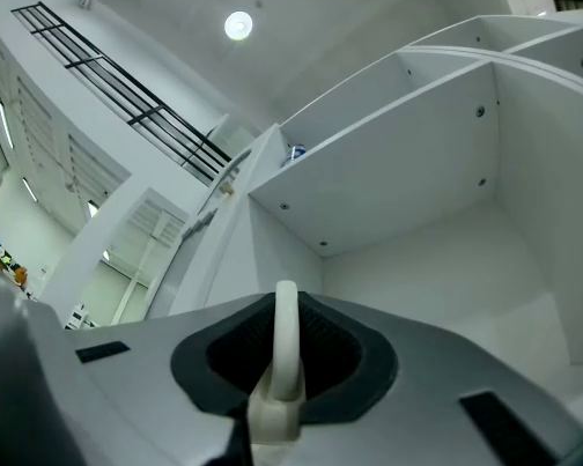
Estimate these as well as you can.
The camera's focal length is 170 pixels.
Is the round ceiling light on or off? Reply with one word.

On

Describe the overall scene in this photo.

The camera looks up at tall white shelving with a curved top, in a bright room with a round ceiling light. Part of a grey and black gripper fills the bottom of the view, with a pale finger-like piece in the middle. Dark railings run along a raised white structure at the upper left.

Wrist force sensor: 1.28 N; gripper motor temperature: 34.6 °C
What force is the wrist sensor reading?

The wrist force sensor reads 1.28 N.

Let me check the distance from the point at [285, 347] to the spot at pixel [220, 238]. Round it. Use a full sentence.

The point at [285, 347] and the spot at pixel [220, 238] are 16 cm apart.

